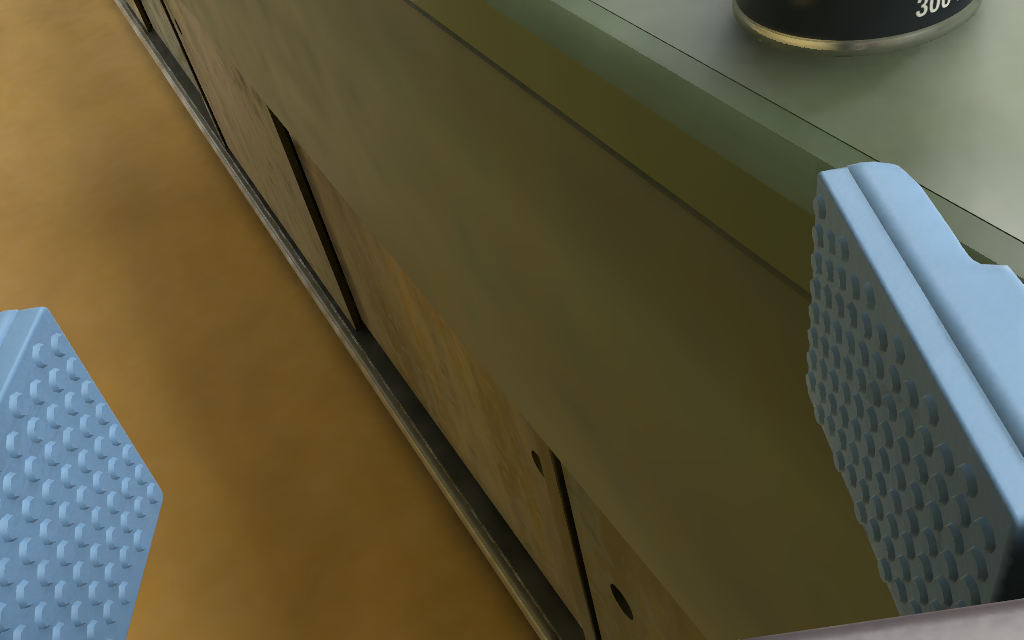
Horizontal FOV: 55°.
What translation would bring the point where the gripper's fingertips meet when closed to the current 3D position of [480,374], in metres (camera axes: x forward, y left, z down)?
(0.790, 0.022, 0.047)

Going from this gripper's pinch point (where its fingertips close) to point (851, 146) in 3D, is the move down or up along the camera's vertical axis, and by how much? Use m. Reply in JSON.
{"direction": "up", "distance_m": 0.044}

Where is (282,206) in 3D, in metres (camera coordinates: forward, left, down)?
(1.596, 0.374, -0.185)

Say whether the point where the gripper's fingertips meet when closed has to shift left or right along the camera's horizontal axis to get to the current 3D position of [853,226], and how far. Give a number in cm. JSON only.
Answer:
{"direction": "right", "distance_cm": 4.5}

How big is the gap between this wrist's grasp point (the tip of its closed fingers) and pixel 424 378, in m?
1.106

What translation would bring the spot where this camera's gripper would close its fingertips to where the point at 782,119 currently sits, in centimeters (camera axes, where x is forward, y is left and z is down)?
(10.6, -7.3, -5.3)

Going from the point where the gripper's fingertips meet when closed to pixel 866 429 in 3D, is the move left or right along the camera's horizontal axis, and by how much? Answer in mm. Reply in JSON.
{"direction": "right", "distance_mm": 49}

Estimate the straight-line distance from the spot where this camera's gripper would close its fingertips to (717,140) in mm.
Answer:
139

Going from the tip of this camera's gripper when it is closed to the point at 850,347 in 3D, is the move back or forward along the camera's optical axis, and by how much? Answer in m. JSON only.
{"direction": "back", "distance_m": 0.019}

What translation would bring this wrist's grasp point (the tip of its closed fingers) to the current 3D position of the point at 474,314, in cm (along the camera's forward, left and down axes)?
(45.4, 1.5, -0.7)

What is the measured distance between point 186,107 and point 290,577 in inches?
53.32

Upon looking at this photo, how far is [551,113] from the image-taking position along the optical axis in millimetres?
342

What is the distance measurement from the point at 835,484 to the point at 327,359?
1.328 metres

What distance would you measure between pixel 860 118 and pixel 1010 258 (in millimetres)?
56

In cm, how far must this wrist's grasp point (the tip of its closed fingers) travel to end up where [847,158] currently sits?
13.0

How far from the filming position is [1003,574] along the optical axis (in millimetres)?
81

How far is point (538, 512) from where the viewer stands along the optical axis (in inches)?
38.66

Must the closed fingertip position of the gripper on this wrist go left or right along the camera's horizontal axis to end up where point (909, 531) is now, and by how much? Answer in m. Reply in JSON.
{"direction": "right", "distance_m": 0.049}

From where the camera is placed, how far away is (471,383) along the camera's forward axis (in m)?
0.979

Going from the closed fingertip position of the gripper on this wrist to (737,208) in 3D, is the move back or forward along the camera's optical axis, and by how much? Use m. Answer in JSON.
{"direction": "forward", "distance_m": 0.118}
